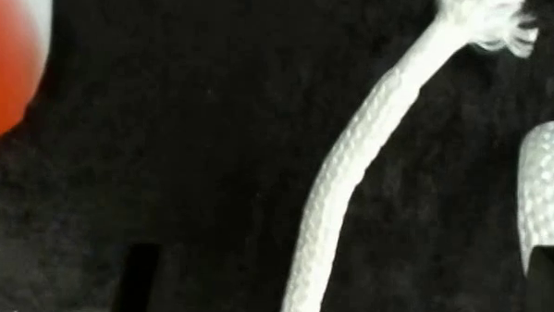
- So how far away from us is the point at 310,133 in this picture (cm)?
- 24.0 cm
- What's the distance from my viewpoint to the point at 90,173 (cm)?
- 22.2 cm
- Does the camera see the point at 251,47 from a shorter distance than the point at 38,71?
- Nope
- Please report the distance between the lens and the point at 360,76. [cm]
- 24.2 cm
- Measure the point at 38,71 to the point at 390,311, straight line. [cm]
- 15.8 cm
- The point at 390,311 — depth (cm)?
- 26.0 cm
